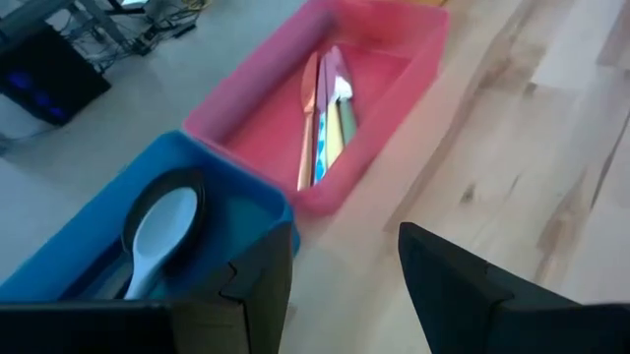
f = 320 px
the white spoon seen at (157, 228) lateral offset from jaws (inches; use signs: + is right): -6
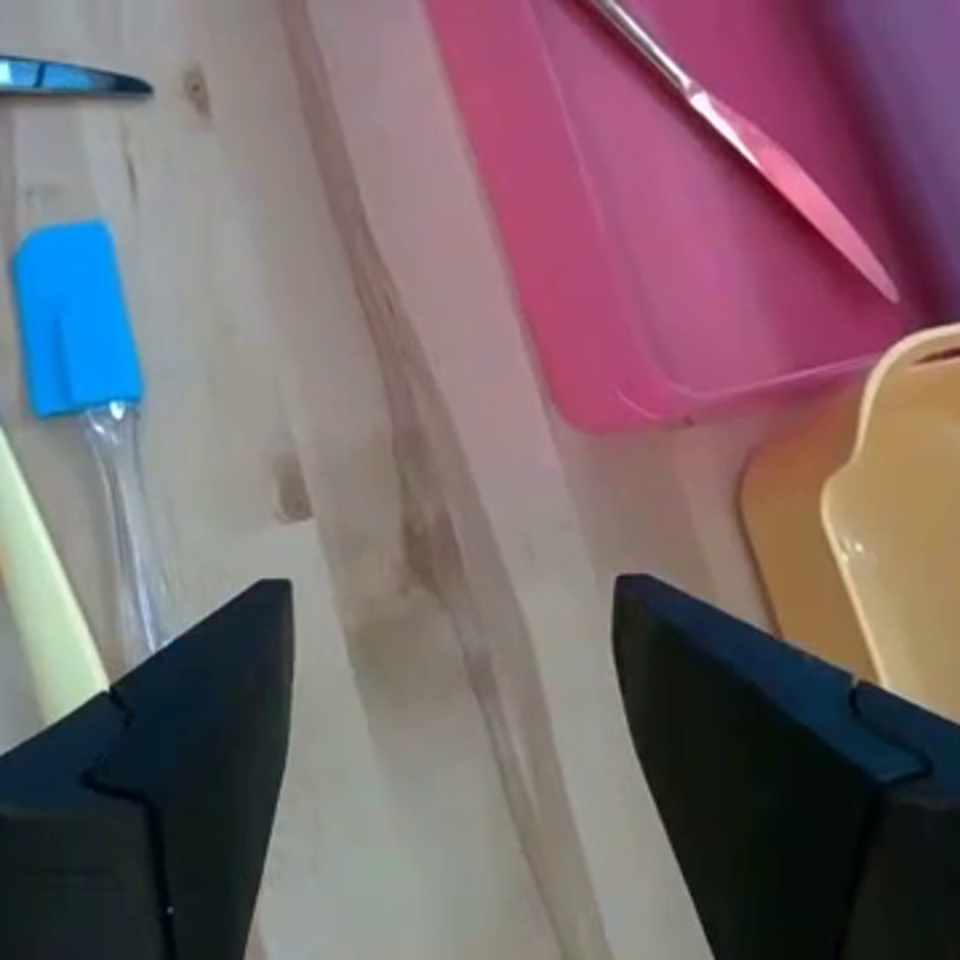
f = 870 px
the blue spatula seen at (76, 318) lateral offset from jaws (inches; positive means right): -4
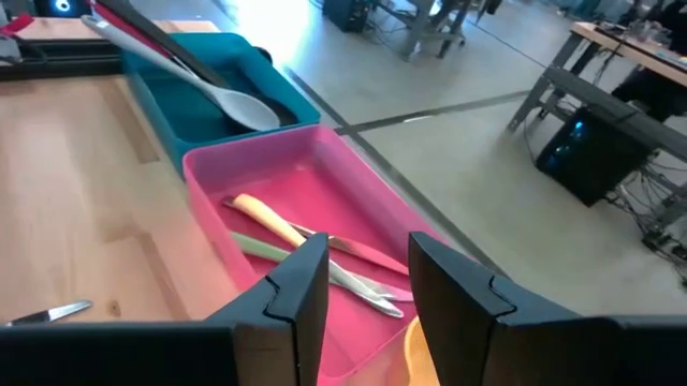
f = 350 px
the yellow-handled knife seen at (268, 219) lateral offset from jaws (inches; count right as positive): -4
